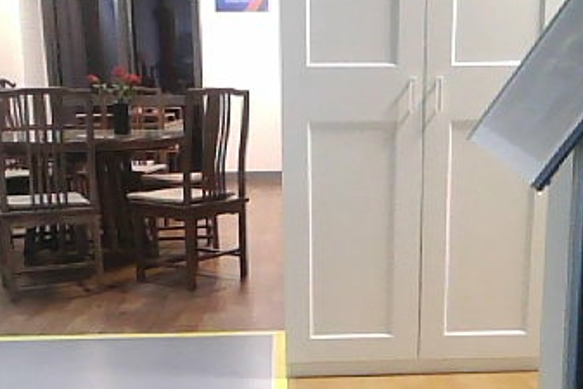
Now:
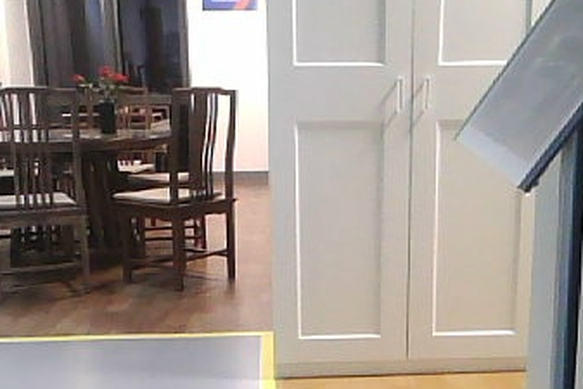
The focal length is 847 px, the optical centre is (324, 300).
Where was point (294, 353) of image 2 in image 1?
[306, 352]
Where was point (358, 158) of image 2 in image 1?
[371, 158]
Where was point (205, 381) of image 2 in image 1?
[217, 379]
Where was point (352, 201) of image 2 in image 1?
[364, 201]
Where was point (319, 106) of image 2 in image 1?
[331, 106]
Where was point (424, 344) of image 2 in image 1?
[436, 344]
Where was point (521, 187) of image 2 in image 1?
[534, 185]
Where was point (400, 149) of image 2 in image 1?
[412, 149]
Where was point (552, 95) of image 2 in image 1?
[565, 96]
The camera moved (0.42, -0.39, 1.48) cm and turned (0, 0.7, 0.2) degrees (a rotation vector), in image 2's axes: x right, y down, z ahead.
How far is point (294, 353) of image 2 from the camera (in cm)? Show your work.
Match in image 1: (306, 352)
Lens distortion: small
With the camera's turn undone = (306, 352) rotated by (0, -0.7, -0.2) degrees = (296, 352)
Disparity in x = 296 - 294 = 2 px, too small to triangulate
Depth ~ 290.9 cm
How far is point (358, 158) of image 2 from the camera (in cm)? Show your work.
Match in image 1: (371, 158)
Lens distortion: small
With the camera's turn undone = (371, 158) rotated by (0, -0.7, -0.2) degrees = (360, 158)
Disparity in x = 360 - 358 = 2 px, too small to triangulate
Depth ~ 274.7 cm
